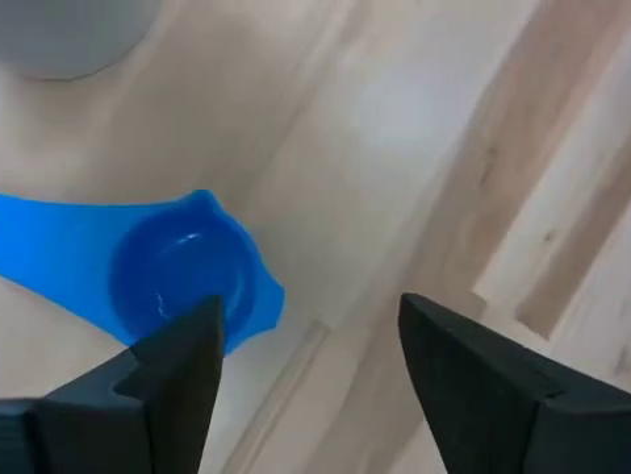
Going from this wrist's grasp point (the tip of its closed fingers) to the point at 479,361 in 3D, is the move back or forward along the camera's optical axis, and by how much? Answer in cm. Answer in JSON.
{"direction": "back", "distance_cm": 3.5}

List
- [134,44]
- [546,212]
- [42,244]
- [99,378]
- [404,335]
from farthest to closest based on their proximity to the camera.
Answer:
1. [546,212]
2. [134,44]
3. [42,244]
4. [404,335]
5. [99,378]

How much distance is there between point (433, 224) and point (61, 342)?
0.174 metres

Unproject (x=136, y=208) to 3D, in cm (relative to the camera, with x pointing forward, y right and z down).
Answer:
(15.6, -6.8, -1.1)

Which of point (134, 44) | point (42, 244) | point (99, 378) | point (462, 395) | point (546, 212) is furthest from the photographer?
point (546, 212)

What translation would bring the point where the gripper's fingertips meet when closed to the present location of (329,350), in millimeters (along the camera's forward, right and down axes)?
(83, 5, 31)

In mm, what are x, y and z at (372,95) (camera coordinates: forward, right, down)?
(196, 25, -64)

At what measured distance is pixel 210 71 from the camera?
7.28 inches

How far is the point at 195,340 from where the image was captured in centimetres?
7.6

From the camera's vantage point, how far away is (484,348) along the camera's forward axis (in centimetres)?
7.8

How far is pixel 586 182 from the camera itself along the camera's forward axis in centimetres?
21.1

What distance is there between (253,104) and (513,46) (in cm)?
12.5

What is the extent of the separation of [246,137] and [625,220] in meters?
0.183

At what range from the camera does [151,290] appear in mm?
158

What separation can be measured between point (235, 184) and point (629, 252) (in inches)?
7.42

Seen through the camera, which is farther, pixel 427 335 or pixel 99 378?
pixel 427 335

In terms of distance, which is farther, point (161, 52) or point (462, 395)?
point (161, 52)

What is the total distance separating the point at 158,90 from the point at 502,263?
175 mm

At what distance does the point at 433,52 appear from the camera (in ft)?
0.657

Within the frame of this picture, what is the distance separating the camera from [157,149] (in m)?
0.181

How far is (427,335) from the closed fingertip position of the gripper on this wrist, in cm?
2.9

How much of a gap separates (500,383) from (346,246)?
127 mm

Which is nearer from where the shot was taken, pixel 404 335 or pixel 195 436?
pixel 195 436

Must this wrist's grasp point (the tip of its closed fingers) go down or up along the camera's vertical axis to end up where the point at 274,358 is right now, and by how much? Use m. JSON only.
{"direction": "down", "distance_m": 0.034}

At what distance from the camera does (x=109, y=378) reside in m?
0.060

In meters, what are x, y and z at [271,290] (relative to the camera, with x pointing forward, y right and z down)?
(0.158, -0.017, 0.020)

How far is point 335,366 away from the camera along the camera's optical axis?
0.193 meters
